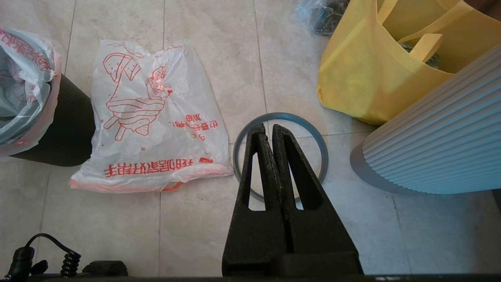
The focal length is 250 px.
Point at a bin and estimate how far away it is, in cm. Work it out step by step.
Position in the image: (67, 129)
Edge pixels: (46, 163), (88, 97)
Span in the image = √((88 − 46)² + (163 − 97)²) = 78 px
True span ≈ 19.0 cm
Depth = focal length × true span ÷ span in the image = 250 × 19.0 ÷ 78 = 60.9 cm
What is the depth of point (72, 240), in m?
0.631
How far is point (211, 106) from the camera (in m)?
0.697
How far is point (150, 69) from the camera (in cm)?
66.5
